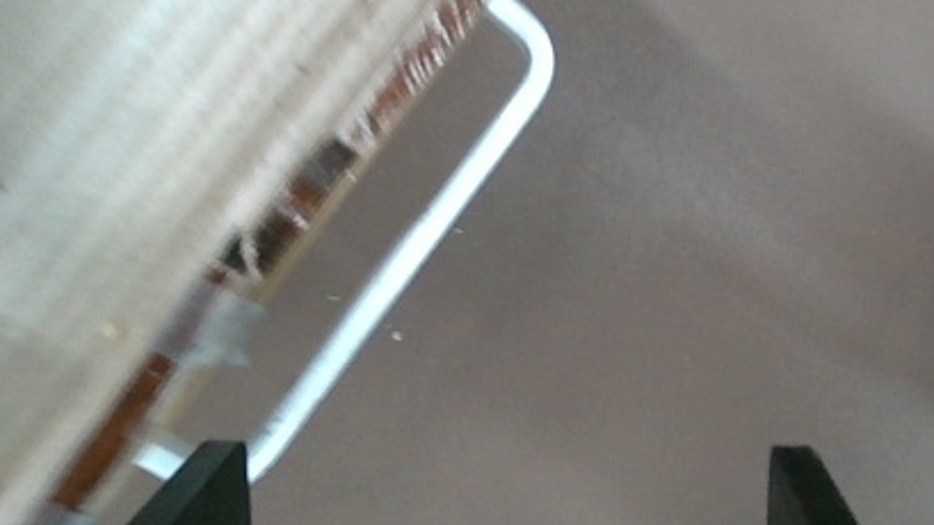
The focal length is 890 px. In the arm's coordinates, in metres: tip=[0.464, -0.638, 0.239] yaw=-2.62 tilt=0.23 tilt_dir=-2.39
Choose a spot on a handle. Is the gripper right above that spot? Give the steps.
Handle: pixel (366, 313)
Spot straight below the gripper: (423, 279)
Error right in the image ≈ -0.025 m
Error up in the image ≈ -0.014 m
Image right, in the arm's axes = (cos(yaw), sin(yaw)) = (cos(-2.62), sin(-2.62)) = (-0.867, -0.498)
Image up, in the arm's axes = (-sin(yaw), cos(yaw)) = (0.498, -0.867)
Move = error right * image right + error up * image up = -0.025 * (-0.867, -0.498) + (-0.014) * (0.498, -0.867) = (0.015, 0.025) m
Target = tip + move = (0.464, -0.638) + (0.015, 0.025) = (0.479, -0.613) m
Length of the move = sqrt(0.015^2 + 0.025^2) = 0.029 m
Lined up (within 0.02 m)? 0.029 >= 0.02, so no
